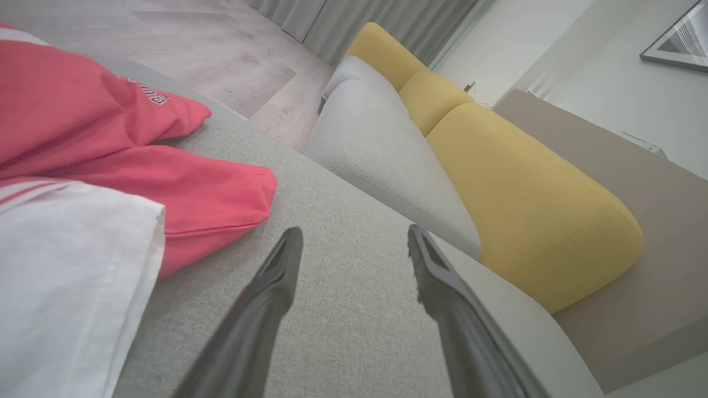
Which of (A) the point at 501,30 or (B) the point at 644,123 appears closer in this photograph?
(B) the point at 644,123

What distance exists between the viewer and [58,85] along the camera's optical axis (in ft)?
0.53

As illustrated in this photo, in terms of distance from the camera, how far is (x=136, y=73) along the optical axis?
0.33 m

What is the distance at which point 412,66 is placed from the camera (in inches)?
101.57

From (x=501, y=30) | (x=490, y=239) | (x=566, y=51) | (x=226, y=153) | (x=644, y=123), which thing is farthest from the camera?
(x=501, y=30)

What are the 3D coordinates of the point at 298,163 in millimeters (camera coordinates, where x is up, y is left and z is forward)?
(70, 81, 398)

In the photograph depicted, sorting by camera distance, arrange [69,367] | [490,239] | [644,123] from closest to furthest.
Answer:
[69,367] → [490,239] → [644,123]

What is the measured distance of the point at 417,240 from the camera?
9.6 cm

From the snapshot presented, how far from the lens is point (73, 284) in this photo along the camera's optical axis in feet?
0.40

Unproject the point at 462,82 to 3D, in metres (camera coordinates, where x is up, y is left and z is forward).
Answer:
(1.132, -0.955, 2.356)

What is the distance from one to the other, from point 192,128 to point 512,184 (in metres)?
0.96

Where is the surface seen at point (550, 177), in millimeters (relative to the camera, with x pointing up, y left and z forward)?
(105, -612, 825)

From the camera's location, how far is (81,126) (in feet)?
0.53

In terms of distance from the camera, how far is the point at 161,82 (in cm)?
35.2

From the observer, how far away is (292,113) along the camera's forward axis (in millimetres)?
1523

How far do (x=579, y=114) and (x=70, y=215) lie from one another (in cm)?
204.7

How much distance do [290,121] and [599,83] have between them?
5.775 ft

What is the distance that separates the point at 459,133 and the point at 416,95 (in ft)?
3.15

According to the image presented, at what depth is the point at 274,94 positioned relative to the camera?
156.6cm

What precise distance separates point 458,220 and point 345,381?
2.213 feet

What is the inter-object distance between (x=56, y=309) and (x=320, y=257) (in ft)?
0.61

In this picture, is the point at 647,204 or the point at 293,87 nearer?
the point at 647,204

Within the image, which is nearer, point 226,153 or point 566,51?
point 226,153
